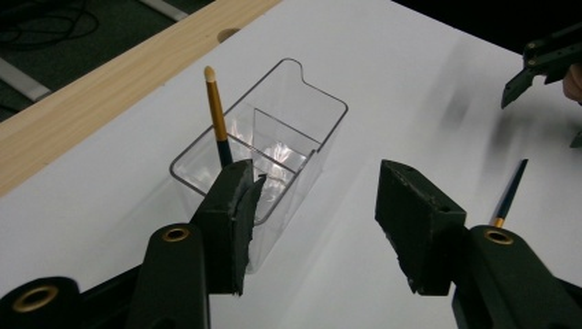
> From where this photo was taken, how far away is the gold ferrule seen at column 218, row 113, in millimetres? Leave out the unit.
175
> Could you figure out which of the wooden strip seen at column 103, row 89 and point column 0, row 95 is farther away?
point column 0, row 95
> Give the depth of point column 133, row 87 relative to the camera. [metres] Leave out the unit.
0.354
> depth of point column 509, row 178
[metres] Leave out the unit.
0.329
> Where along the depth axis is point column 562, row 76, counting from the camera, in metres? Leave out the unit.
0.327
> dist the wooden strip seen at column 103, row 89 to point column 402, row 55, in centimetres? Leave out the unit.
39.7
